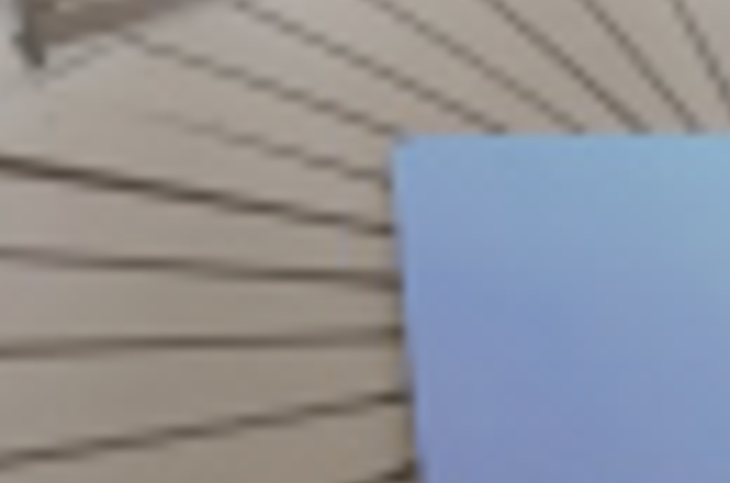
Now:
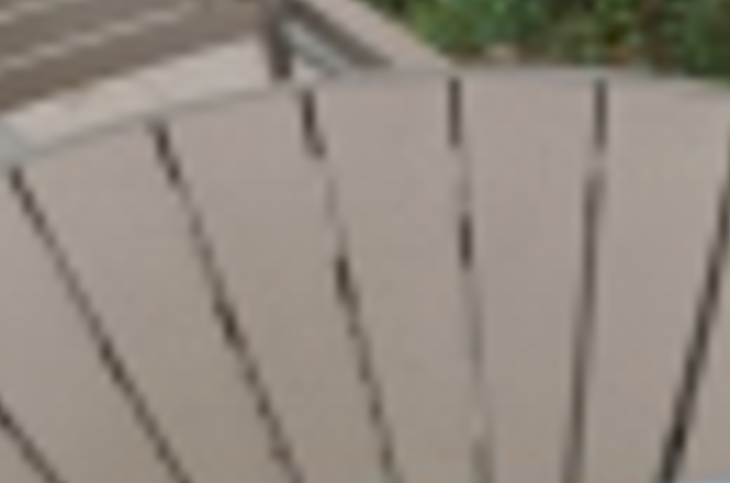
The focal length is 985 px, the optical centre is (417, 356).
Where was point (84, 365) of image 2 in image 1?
[444, 65]
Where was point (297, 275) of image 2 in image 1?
[578, 37]
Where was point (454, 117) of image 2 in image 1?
out of view
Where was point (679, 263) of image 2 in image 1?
out of view
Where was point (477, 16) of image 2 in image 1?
hidden
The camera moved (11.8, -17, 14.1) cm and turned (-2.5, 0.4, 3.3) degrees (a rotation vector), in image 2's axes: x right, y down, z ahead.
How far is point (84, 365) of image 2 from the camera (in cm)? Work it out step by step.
In image 1: (444, 65)
Lens distortion: too large to triangulate
Depth by eye ≈ 33.2 cm
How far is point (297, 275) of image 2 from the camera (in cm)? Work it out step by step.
In image 1: (578, 37)
Lens distortion: too large to triangulate
Depth by eye ≈ 36.4 cm
